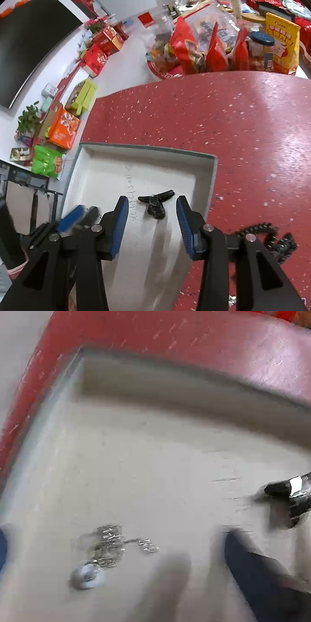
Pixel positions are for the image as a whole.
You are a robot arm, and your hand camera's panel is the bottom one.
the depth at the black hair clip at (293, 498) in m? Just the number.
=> 0.141
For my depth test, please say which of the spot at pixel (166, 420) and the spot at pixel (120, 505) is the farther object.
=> spot at pixel (166, 420)
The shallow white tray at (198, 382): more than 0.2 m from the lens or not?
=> No.
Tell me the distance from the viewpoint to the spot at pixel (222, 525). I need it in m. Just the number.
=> 0.143
